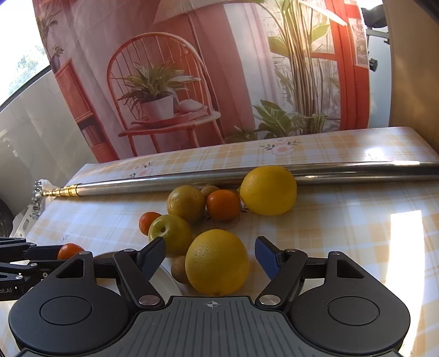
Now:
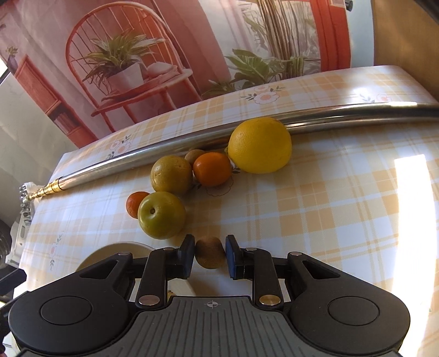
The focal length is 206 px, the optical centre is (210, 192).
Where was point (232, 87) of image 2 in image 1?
[255, 136]
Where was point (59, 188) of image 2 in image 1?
[76, 193]
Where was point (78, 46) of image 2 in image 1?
[120, 65]
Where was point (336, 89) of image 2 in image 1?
[347, 147]
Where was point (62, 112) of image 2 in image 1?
[91, 124]
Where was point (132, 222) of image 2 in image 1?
[141, 238]
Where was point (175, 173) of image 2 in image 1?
[190, 202]
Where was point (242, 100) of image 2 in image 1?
[260, 149]
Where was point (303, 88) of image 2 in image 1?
[318, 144]
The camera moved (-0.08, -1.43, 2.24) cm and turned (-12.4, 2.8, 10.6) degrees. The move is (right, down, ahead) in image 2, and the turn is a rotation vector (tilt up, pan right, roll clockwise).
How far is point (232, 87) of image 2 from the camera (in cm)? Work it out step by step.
Match in image 1: (255, 136)
Lens distortion: too large to triangulate
Depth ≈ 59.7 cm
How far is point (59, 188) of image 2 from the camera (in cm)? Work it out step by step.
Match in image 1: (76, 193)
Lens distortion: too large to triangulate
Depth ≈ 35.1 cm
